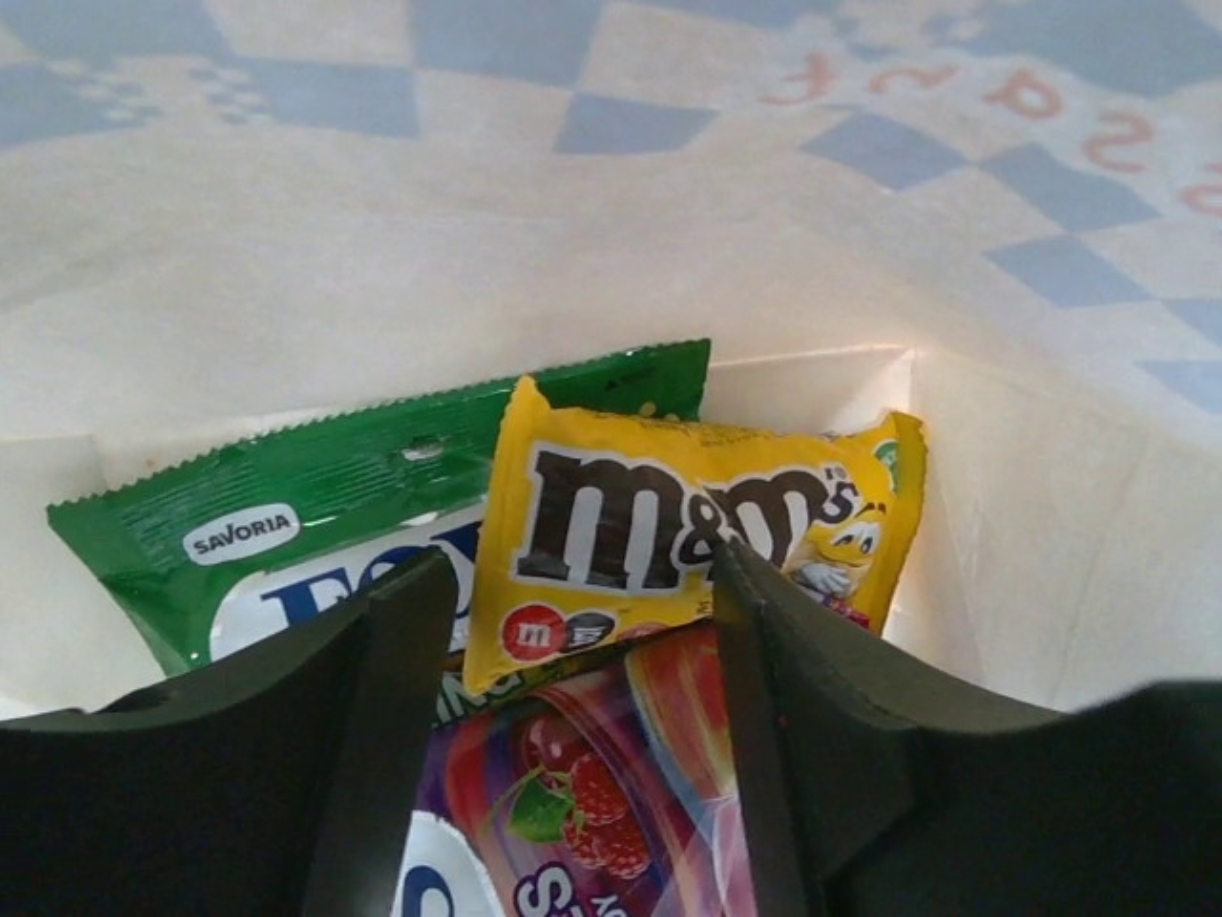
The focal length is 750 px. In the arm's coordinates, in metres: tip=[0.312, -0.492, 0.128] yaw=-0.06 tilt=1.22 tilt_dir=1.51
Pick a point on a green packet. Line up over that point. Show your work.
Green packet: pixel (243, 539)
Spot straight below the gripper: (581, 561)
Error right in the picture ≈ -0.069 m
Error up in the picture ≈ 0.005 m
Picture right, in the arm's axes = (cos(yaw), sin(yaw)) = (cos(-0.06), sin(-0.06)) = (0.998, -0.060)
Picture up, in the arm's axes = (-sin(yaw), cos(yaw)) = (0.060, 0.998)
Move = error right · picture right + error up · picture up = -0.069 · (0.998, -0.060) + 0.005 · (0.060, 0.998) = (-0.069, 0.009) m
New position = tip + move = (0.312, -0.492) + (-0.069, 0.009) = (0.243, -0.483) m
Distance to move = √((-0.069)² + 0.009²) = 0.070 m
Lined up to begin with (within 0.02 m)? 0.070 ≥ 0.02, so no
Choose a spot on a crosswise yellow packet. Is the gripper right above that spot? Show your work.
Crosswise yellow packet: pixel (613, 507)
Spot straight below the gripper: (581, 561)
Error right in the picture ≈ 0.006 m
Error up in the picture ≈ 0.009 m
Picture right, in the arm's axes = (cos(yaw), sin(yaw)) = (cos(-0.06), sin(-0.06)) = (0.998, -0.060)
Picture up, in the arm's axes = (-sin(yaw), cos(yaw)) = (0.060, 0.998)
Move = error right · picture right + error up · picture up = 0.006 · (0.998, -0.060) + 0.009 · (0.060, 0.998) = (0.007, 0.009) m
New position = tip + move = (0.312, -0.492) + (0.007, 0.009) = (0.319, -0.483) m
Distance to move = √(0.007² + 0.009²) = 0.011 m
Lined up (within 0.02 m)? 0.011 < 0.02, so yes
